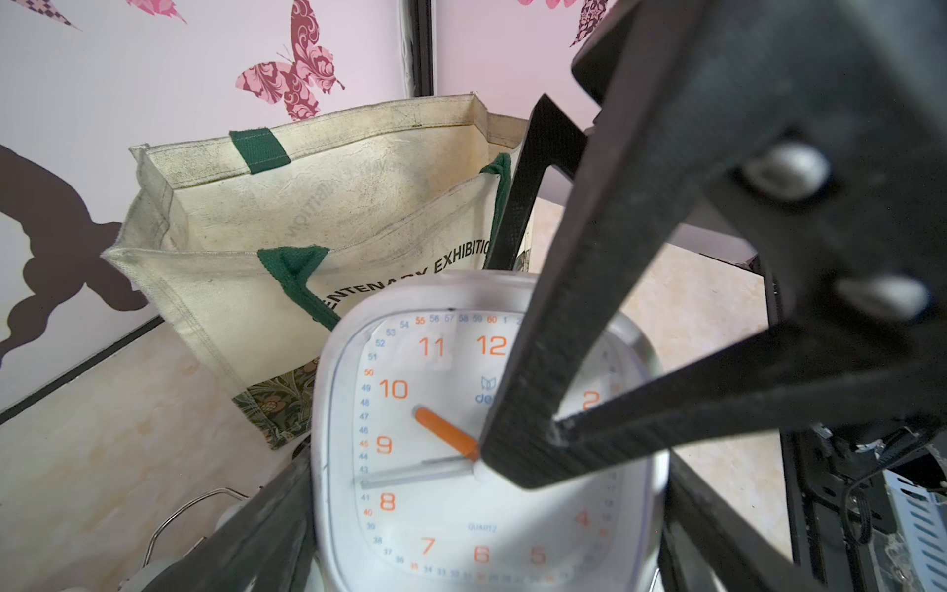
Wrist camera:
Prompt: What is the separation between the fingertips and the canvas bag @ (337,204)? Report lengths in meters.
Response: approximately 0.337 meters

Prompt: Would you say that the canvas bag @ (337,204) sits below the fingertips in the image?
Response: no

